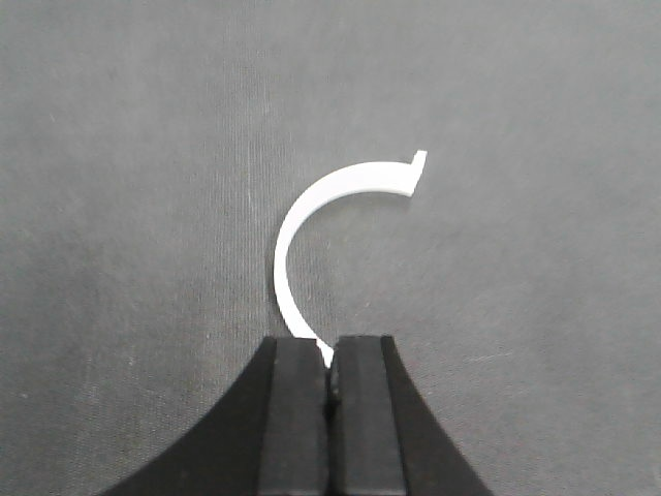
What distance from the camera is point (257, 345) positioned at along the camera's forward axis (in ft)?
1.125

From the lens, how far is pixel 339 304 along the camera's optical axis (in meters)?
0.363

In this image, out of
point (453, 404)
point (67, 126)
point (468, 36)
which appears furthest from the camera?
point (468, 36)

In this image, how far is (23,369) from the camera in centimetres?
32.1

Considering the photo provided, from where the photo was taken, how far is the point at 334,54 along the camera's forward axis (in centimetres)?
47.2

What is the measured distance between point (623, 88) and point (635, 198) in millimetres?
127

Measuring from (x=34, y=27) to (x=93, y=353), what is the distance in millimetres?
302

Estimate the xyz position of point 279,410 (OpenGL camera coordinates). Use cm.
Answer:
(-0.6, -3.0, -8.3)

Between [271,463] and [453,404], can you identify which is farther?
[453,404]

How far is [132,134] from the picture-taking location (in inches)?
16.06

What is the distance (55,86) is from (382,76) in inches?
10.98

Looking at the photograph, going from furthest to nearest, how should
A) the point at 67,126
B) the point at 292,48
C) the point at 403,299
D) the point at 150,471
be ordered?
the point at 292,48, the point at 67,126, the point at 403,299, the point at 150,471

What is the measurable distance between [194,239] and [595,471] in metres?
0.311

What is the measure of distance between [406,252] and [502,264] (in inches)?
2.94

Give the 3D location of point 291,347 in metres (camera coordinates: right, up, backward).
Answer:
(-0.005, -0.025, -0.102)

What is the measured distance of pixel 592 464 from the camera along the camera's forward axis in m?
0.332

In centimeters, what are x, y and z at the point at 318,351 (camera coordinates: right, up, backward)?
(0.0, -2.5, -10.1)

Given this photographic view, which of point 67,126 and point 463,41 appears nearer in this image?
point 67,126

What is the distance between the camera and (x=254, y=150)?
1.356 feet

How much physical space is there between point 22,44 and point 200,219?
0.231m

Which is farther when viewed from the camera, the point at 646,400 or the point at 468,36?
the point at 468,36

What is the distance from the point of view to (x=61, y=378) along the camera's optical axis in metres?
0.321

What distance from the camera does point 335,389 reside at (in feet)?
0.295
